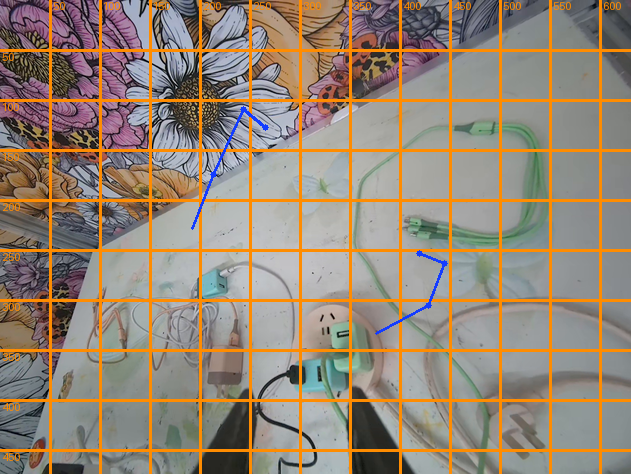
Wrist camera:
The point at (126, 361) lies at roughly 0.494 m from the camera.
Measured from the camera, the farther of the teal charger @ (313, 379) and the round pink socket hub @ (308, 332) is the round pink socket hub.
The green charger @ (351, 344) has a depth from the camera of 0.238 m.
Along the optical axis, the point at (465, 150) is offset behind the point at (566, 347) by 0.110 m.
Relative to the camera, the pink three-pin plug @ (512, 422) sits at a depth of 0.222 m.
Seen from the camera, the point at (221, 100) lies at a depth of 0.466 m.
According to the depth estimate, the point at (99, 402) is 0.487 m from the camera.
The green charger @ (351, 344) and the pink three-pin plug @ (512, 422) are 0.142 m apart.
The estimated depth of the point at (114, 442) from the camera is 0.426 m.
